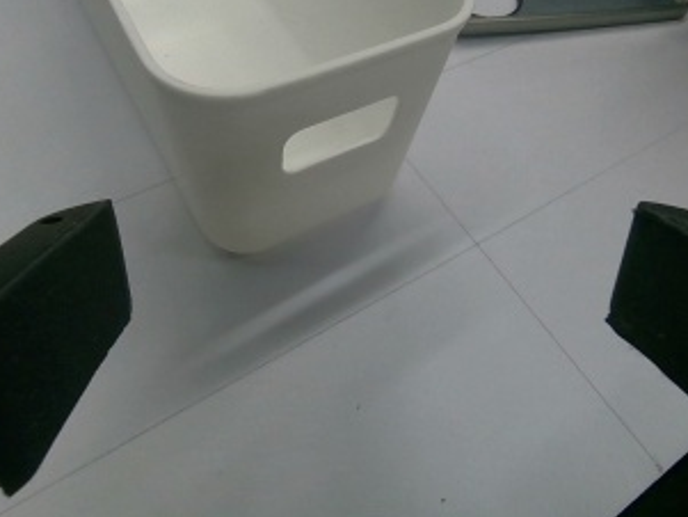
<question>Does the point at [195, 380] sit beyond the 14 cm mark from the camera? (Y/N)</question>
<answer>Y</answer>
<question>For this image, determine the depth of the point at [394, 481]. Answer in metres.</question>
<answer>0.167 m</answer>
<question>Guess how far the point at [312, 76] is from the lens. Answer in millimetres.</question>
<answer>121 mm</answer>
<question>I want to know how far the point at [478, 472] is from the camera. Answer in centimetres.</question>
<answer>17.1 cm</answer>
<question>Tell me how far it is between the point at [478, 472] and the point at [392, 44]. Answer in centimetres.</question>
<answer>14.1 cm</answer>
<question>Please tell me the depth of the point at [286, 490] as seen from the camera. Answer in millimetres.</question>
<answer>162 mm</answer>
